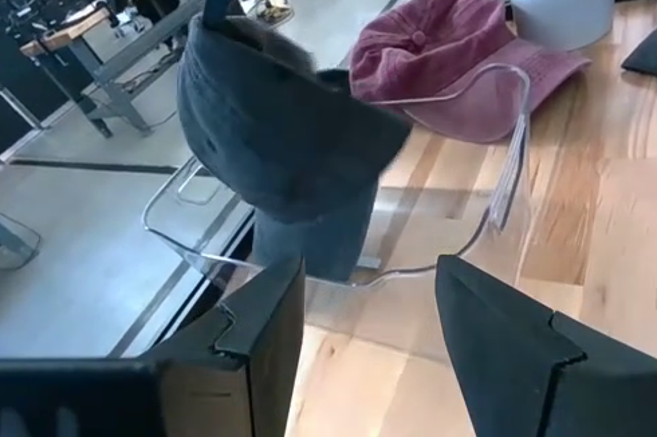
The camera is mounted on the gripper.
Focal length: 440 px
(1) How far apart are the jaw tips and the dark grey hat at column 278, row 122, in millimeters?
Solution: 142 mm
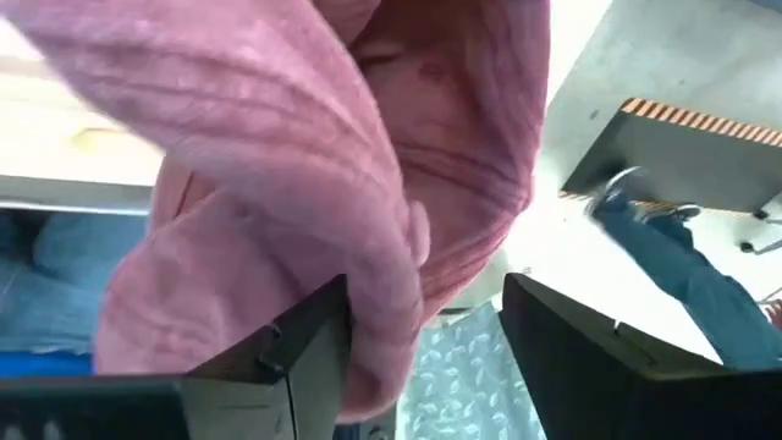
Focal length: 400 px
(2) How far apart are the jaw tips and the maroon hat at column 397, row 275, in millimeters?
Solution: 23 mm
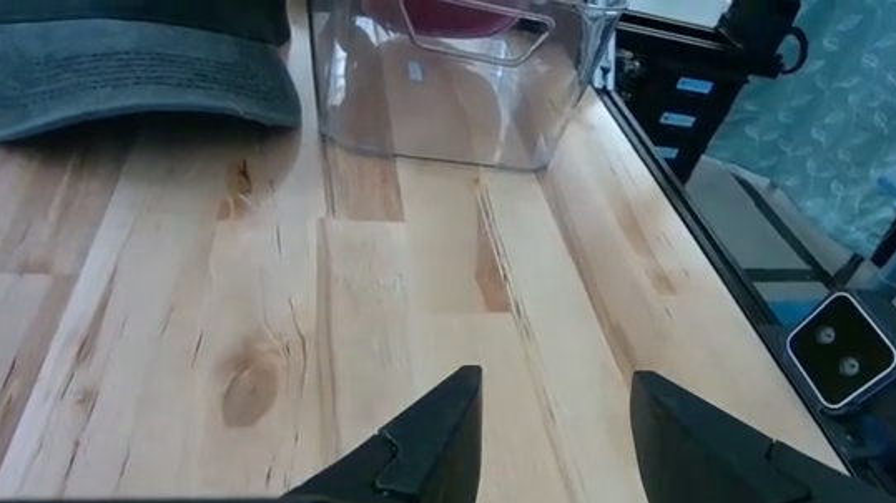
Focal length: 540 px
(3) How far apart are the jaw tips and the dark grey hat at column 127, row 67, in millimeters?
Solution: 270 mm
